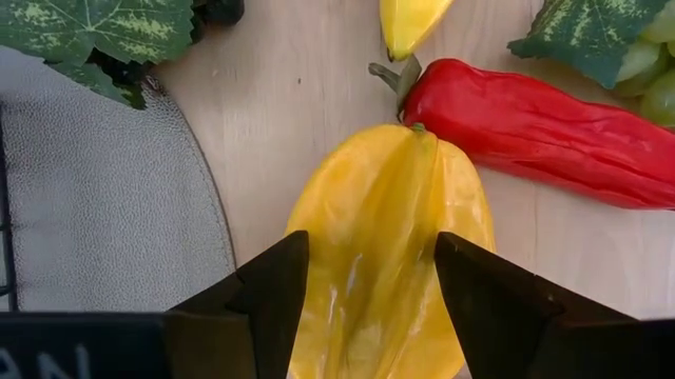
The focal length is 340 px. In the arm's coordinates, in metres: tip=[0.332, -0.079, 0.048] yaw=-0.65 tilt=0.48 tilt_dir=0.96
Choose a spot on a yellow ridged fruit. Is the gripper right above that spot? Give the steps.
Yellow ridged fruit: at (385, 211)
Where the gripper would land: (372, 252)
Error right in the image ≈ 0.004 m
Error up in the image ≈ 0.013 m
Image right, in the arm's axes = (cos(yaw), sin(yaw)) = (cos(-0.65), sin(-0.65)) = (0.796, -0.605)
Image up, in the arm's axes = (-sin(yaw), cos(yaw)) = (0.605, 0.796)
Move = error right * image right + error up * image up = 0.004 * (0.796, -0.605) + 0.013 * (0.605, 0.796) = (0.011, 0.008) m
New position = tip + move = (0.332, -0.079) + (0.011, 0.008) = (0.343, -0.071) m
Distance to move = sqrt(0.011^2 + 0.008^2) = 0.014 m
Lined up (within 0.02 m)? 0.014 < 0.02, so yes
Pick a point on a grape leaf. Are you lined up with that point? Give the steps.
Grape leaf: at (95, 31)
Where the gripper would land: (372, 252)
Error right in the image ≈ -0.090 m
Error up in the image ≈ 0.071 m
Image right, in the arm's axes = (cos(yaw), sin(yaw)) = (cos(-0.65), sin(-0.65)) = (0.796, -0.605)
Image up, in the arm's axes = (-sin(yaw), cos(yaw)) = (0.605, 0.796)
Move = error right * image right + error up * image up = -0.090 * (0.796, -0.605) + 0.071 * (0.605, 0.796) = (-0.029, 0.111) m
New position = tip + move = (0.332, -0.079) + (-0.029, 0.111) = (0.303, 0.032) m
Distance to move = sqrt((-0.029)^2 + 0.111^2) = 0.115 m
Lined up (within 0.02 m)? 0.115 >= 0.02, so no
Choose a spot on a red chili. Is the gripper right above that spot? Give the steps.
Red chili: at (527, 125)
Where the gripper would land: (372, 252)
Error right in the image ≈ 0.058 m
Error up in the image ≈ 0.046 m
Image right, in the arm's axes = (cos(yaw), sin(yaw)) = (cos(-0.65), sin(-0.65)) = (0.796, -0.605)
Image up, in the arm's axes = (-sin(yaw), cos(yaw)) = (0.605, 0.796)
Move = error right * image right + error up * image up = 0.058 * (0.796, -0.605) + 0.046 * (0.605, 0.796) = (0.074, 0.002) m
New position = tip + move = (0.332, -0.079) + (0.074, 0.002) = (0.406, -0.077) m
Distance to move = sqrt(0.074^2 + 0.002^2) = 0.074 m
Lined up (within 0.02 m)? 0.074 >= 0.02, so no
